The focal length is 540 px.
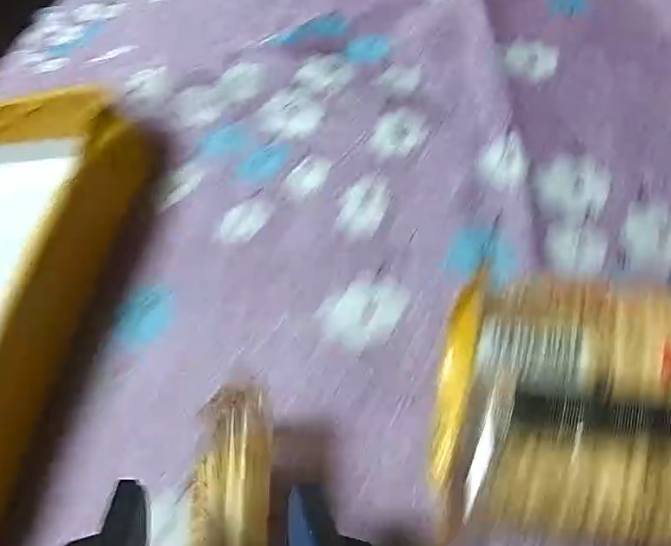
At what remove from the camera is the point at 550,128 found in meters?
0.18

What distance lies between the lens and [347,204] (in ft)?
0.62

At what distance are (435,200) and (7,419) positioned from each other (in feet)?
0.56

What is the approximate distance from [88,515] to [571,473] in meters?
0.15

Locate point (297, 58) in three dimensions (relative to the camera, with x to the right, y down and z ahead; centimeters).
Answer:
(-1.3, -9.8, 23.1)

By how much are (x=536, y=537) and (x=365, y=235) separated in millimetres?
108

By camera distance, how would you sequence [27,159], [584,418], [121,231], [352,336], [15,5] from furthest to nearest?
1. [15,5]
2. [27,159]
3. [121,231]
4. [352,336]
5. [584,418]

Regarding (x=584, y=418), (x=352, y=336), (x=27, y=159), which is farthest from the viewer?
(x=27, y=159)

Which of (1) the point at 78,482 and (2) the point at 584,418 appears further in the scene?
(1) the point at 78,482

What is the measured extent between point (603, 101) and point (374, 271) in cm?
11.5

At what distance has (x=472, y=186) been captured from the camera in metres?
0.18

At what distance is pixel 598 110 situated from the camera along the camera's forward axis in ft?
0.59

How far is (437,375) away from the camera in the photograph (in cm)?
15.0

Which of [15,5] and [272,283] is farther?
[15,5]

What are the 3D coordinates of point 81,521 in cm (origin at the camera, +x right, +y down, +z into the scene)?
(-8.4, 8.4, 15.2)

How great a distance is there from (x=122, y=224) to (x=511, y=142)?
0.16 m

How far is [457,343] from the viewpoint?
120 millimetres

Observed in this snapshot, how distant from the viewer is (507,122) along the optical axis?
187 mm

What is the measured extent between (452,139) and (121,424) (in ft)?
0.51

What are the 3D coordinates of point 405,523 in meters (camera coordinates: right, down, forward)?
(0.021, 0.065, 0.131)

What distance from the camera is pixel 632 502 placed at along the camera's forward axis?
0.09 m

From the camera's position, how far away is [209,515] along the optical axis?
0.372 feet
